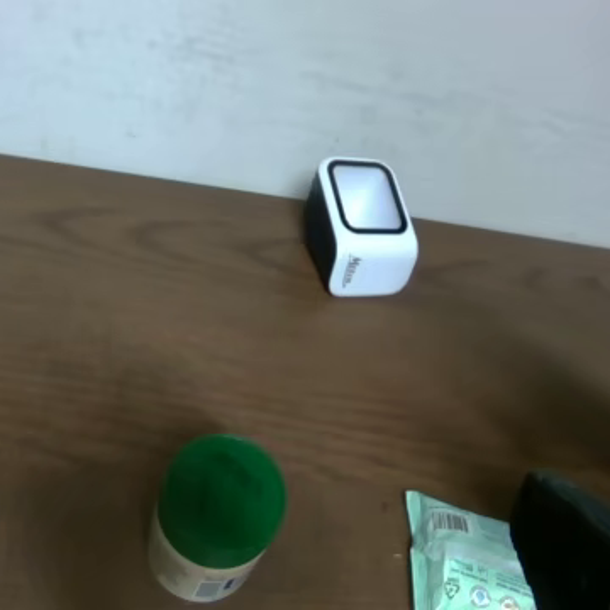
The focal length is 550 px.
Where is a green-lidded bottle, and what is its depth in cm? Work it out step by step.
Position in the image: (219, 510)
Endpoints: (161, 492), (267, 545)
Apparent size = √((267 - 161)² + (545 - 492)²) = 119 px
Physical size ≈ 5.9 cm
Depth = focal length × physical size / apparent size = 550 × 5.9 / 119 = 27.3 cm
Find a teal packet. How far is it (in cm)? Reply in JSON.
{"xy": [465, 560], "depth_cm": 34.7}
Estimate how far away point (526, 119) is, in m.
0.583
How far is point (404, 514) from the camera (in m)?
0.388
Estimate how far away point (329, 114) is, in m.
0.565
